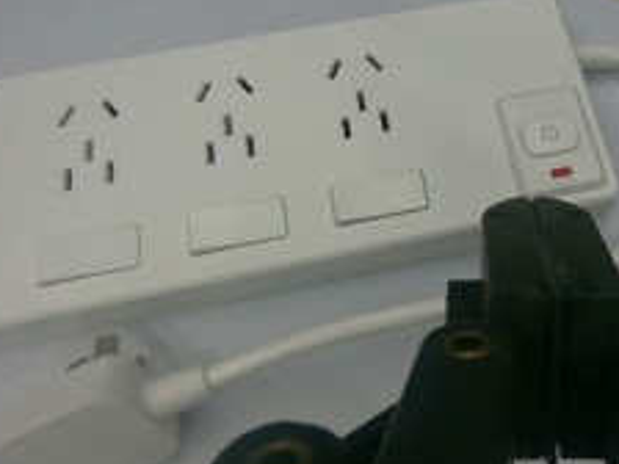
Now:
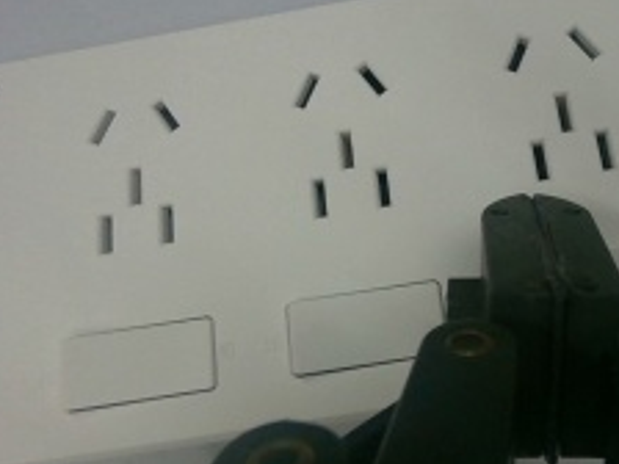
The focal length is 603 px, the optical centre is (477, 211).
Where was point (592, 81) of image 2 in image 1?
[379, 83]
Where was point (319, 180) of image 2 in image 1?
[210, 143]
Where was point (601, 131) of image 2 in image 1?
[383, 110]
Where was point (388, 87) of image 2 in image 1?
[255, 88]
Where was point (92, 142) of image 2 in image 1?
[59, 125]
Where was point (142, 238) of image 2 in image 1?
[92, 181]
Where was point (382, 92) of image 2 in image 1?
[251, 92]
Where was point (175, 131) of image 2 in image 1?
[116, 117]
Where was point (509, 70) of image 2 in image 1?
[329, 78]
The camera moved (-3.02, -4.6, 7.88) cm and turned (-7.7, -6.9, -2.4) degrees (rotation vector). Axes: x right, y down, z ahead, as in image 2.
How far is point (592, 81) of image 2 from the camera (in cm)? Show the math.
Match in image 1: (379, 83)
Lens distortion: small
Corrected for the turn = (379, 83) rotated by (7.7, 6.9, 2.4) degrees = (457, -5)
Parallax in x = 457 - 592 = -135 px
Pixels from centre = 457 - 477 = -20 px
Depth = (focal length * move right - pixels from centre * move ahead) / parallax = (603 * (-3.02) - (-20) * 7.88) / (-135) = (-1821.06 - (-157.6)) / (-135) = -1663.46 / (-135) = 12.3 cm
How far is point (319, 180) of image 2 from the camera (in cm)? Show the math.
Match in image 1: (210, 143)
Lens distortion: small
Corrected for the turn = (210, 143) rotated by (7.7, 6.9, 2.4) degrees = (292, 54)
Parallax in y = 54 - 180 = -126 px
Pixels from centre = 54 - 211 = -157 px
Depth = (focal length * move down - pixels from centre * move ahead) / parallax = (603 * (-4.6) - (-157) * 7.88) / (-126) = (-2773.8 - (-1237.16)) / (-126) = -1536.64 / (-126) = 12.2 cm
